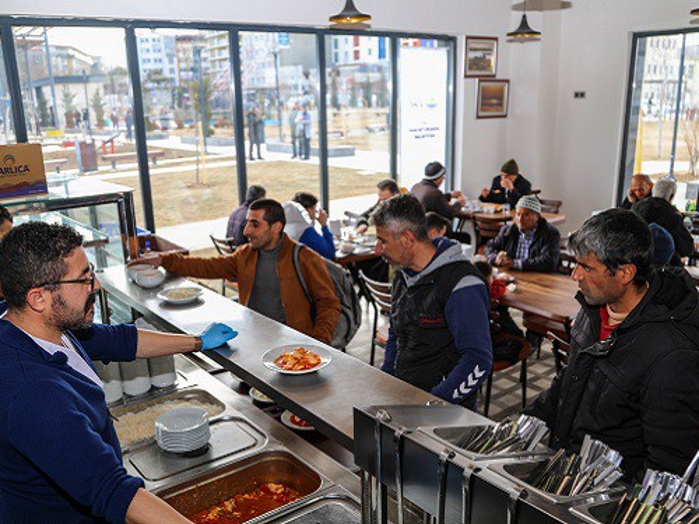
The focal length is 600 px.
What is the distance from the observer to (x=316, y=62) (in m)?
8.10

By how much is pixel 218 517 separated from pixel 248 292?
5.94 ft

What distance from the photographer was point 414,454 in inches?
63.0

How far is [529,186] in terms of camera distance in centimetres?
910

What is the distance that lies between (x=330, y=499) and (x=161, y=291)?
1.64m

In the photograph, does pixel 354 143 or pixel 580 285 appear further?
pixel 354 143

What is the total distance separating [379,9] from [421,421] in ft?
24.2

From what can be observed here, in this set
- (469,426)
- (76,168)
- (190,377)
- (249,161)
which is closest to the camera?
(469,426)

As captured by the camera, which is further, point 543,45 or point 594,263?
point 543,45

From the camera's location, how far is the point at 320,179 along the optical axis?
8.51 meters

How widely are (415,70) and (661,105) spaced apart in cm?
354

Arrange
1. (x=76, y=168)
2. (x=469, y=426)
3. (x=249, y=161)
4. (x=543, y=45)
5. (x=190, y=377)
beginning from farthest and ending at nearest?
(x=543, y=45) → (x=249, y=161) → (x=76, y=168) → (x=190, y=377) → (x=469, y=426)

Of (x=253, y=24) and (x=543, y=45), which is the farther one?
(x=543, y=45)

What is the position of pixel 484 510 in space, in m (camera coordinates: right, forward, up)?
(0.32, 1.43, -0.59)

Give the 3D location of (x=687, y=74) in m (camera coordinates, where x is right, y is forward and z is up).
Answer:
(4.62, 8.46, 2.57)

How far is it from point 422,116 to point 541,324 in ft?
17.9

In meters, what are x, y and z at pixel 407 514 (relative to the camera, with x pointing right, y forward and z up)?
(0.20, 2.15, -0.90)

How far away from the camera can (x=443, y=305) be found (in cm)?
276

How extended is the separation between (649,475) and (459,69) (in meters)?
8.67

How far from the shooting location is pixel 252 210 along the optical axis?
12.2ft

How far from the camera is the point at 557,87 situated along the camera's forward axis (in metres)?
9.70

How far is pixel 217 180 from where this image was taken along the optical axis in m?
7.84

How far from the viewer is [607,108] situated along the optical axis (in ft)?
30.0
